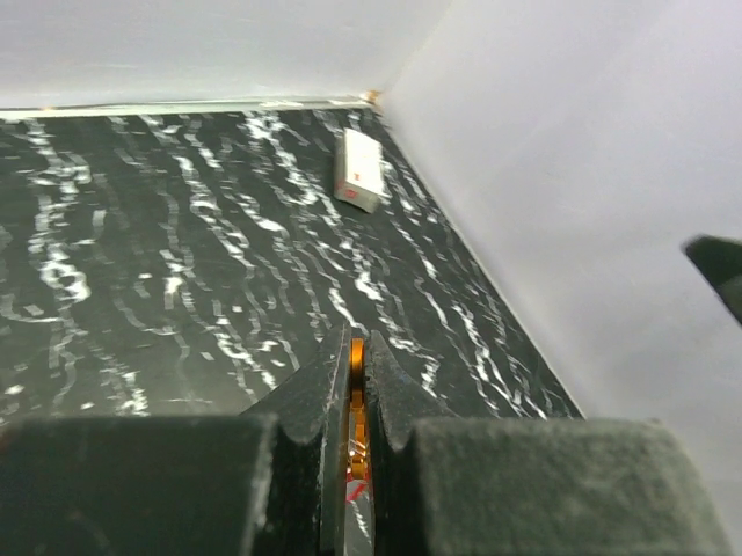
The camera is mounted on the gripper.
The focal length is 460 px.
Teleop here, how wide is the small white box so I can set the jaws? -> 6.2 cm
